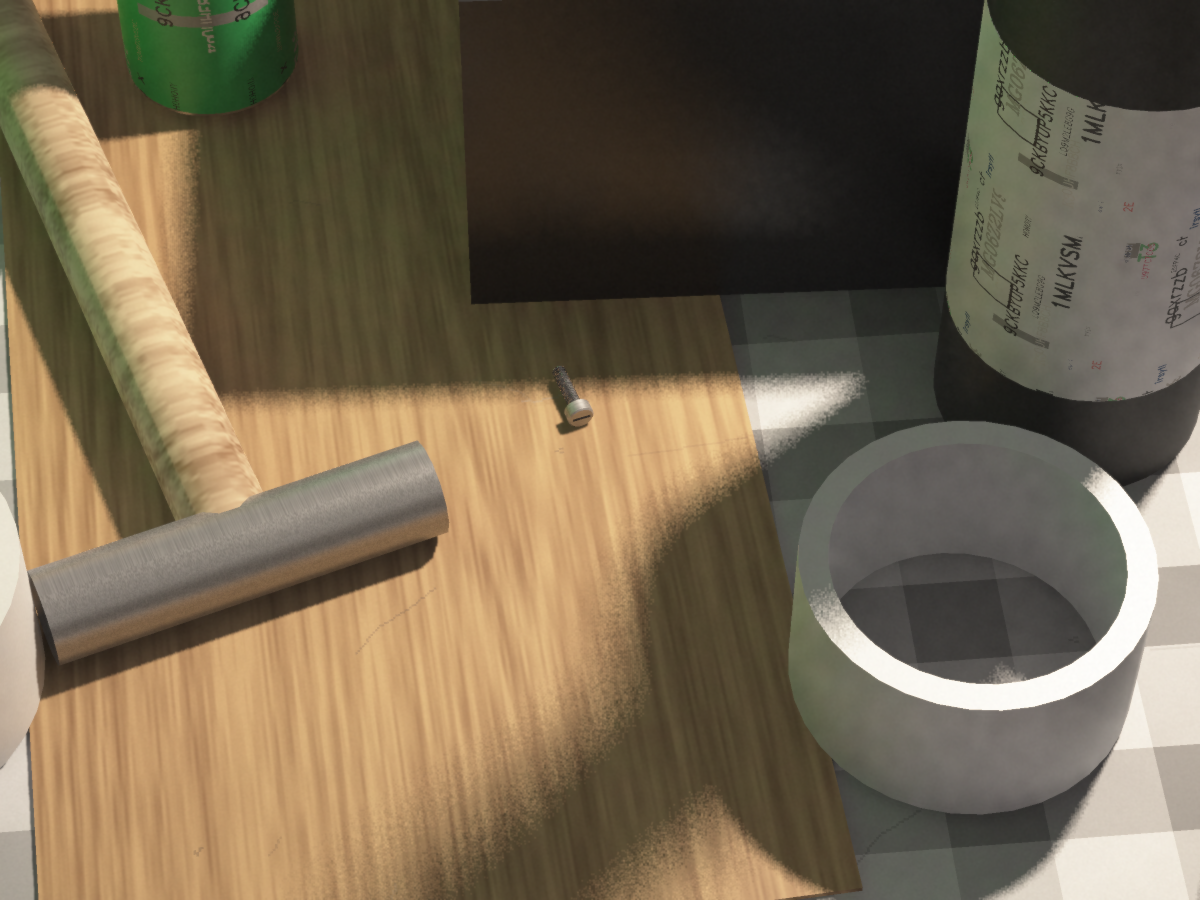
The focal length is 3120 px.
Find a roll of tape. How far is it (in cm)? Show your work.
Location: (1002, 519)
Edge pixels: (937, 810), (1001, 424)
Size in the image = sqrt((1001 - 937)^2 + (810 - 424)^2) = 391 px
True size: about 10.3 cm
Depth = focal length * true size / size in the image = 3120 * 10.3 / 391 = 82.2 cm
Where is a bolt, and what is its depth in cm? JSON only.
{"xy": [575, 405], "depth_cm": 87.6}
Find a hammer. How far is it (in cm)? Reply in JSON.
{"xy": [174, 409], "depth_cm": 85.1}
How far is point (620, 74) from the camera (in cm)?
83.9
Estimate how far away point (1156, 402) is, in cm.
84.5
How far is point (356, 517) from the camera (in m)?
0.831
